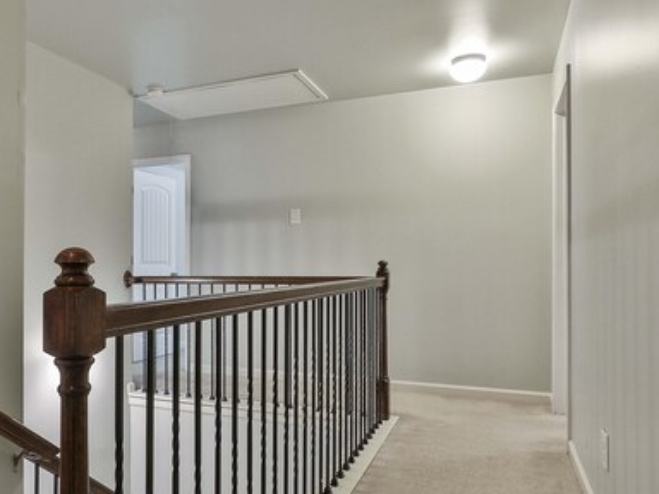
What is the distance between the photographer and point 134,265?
15.3 feet

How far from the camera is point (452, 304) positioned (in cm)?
430

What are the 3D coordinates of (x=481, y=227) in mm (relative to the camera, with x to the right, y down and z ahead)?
(1080, -137, 4263)

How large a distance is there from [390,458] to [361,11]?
7.58 ft

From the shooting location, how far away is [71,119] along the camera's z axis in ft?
11.9

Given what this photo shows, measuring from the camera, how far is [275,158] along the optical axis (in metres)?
4.76

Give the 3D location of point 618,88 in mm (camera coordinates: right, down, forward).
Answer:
(862, -478, 1851)

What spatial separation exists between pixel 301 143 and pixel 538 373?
2.51 m

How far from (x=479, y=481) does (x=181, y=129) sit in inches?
152

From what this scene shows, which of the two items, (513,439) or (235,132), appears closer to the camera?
(513,439)

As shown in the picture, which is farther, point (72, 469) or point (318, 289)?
point (318, 289)

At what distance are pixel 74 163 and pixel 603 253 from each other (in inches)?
125

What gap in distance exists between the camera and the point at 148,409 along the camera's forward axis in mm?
1012

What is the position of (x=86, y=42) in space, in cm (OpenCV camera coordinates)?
(-150, -127, 331)

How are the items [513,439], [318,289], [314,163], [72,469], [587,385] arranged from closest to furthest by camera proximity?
[72,469], [318,289], [587,385], [513,439], [314,163]

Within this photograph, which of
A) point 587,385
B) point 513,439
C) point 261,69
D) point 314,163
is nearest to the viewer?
point 587,385

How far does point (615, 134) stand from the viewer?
1893 mm

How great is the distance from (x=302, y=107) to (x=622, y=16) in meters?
3.09

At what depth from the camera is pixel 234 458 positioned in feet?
4.98

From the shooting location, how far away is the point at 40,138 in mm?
3357

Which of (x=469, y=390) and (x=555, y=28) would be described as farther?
(x=469, y=390)

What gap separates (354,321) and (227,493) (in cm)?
186

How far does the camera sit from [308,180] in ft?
15.4
